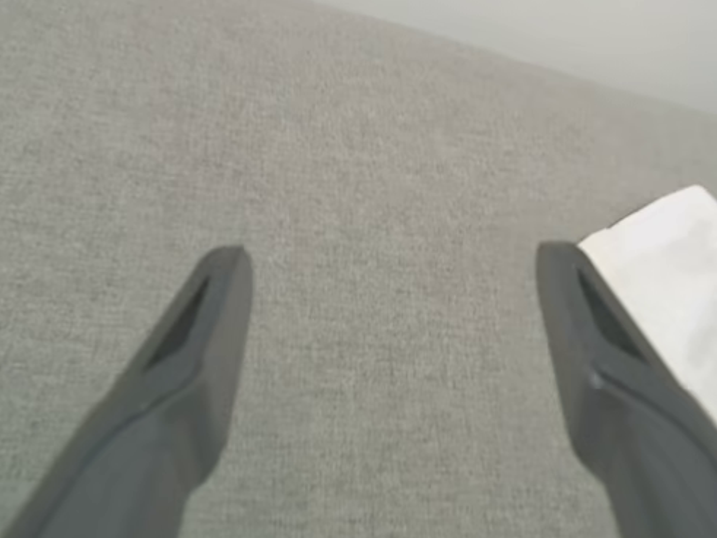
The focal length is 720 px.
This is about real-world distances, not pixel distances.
The estimated distance from the spot at pixel (397,395) to the spot at pixel (18,253) is 4.6 inches.
The camera's distance to the spot at pixel (397,395) comes out to 8.5 inches.
When the spot at pixel (412,468) and the spot at pixel (691,442) are compared by camera distance, the farther is the spot at pixel (412,468).
In camera coordinates, the spot at pixel (716,510) has a depth of 2.7 inches.
The estimated depth of the spot at pixel (18,253) from the camera is 8.5 inches.
The spot at pixel (633,227) and the spot at pixel (691,442) sit about 8.9 inches from each other.
Measured point to point, the spot at pixel (716,510) and the spot at pixel (543,440) are 6.2 inches apart.
From the viewpoint of this photo, the spot at pixel (543,440) is 8.7 inches away.
